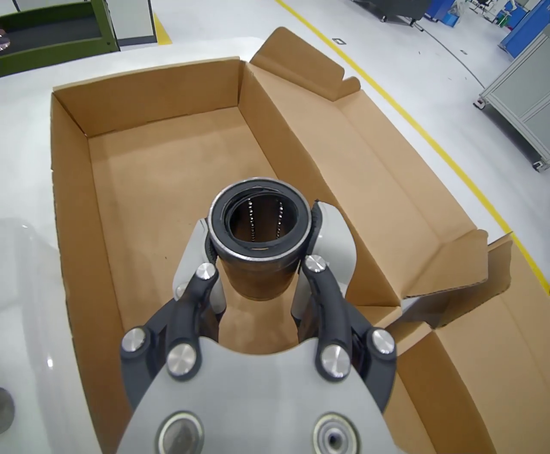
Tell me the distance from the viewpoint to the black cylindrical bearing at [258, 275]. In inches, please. 4.0
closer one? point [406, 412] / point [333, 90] point [406, 412]
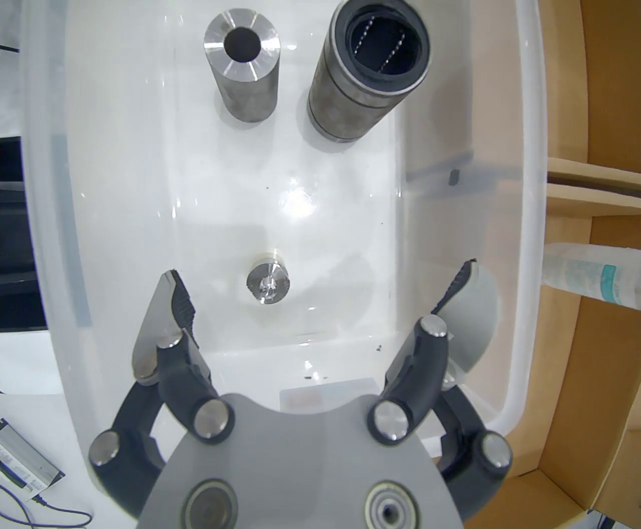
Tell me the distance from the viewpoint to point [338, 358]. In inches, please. 8.0
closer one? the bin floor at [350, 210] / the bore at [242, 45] bore
